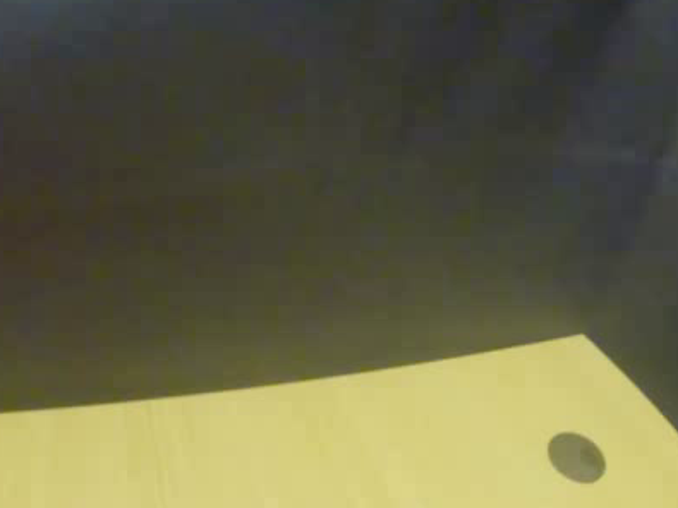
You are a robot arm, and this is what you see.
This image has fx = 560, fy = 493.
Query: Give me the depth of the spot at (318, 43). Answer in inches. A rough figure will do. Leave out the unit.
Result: 12
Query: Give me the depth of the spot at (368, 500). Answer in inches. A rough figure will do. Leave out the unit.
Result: 15
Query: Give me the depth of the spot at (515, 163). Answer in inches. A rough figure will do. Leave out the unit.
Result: 17
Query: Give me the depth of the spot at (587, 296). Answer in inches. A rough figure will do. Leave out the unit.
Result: 22
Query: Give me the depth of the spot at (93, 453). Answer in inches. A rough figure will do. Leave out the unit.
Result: 15
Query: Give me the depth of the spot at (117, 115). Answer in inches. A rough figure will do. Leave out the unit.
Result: 11
